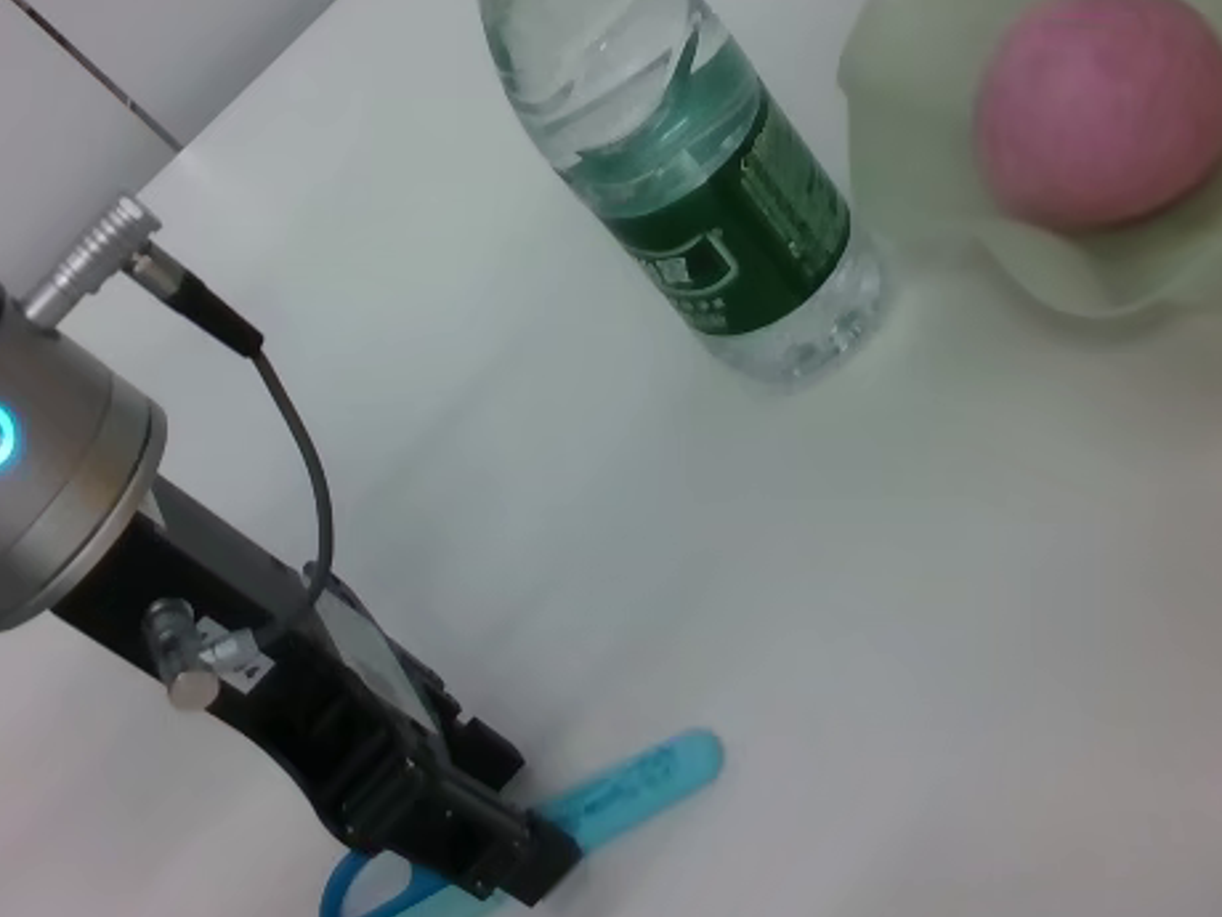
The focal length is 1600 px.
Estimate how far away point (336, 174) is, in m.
0.716
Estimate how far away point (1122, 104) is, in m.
0.396
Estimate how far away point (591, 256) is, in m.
0.568
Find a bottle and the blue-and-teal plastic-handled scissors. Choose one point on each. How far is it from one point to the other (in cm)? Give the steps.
Bottle: at (622, 73), depth ≈ 39.8 cm
Blue-and-teal plastic-handled scissors: at (641, 788), depth ≈ 39.8 cm
Offset in the image plane ≈ 17.7 cm
Depth offset = 39.8 - 39.8 = 0.0 cm
Total distance = √(offset in the image plane² + depth offset²) = √(17.7² + 0.0²) = 17.7 cm
